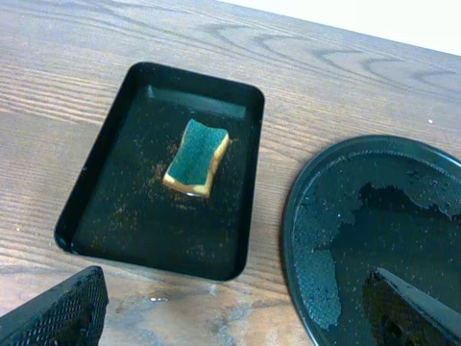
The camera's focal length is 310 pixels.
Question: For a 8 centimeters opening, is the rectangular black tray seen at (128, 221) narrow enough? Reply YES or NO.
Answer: NO.

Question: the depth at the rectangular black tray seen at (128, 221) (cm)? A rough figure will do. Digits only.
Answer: 34

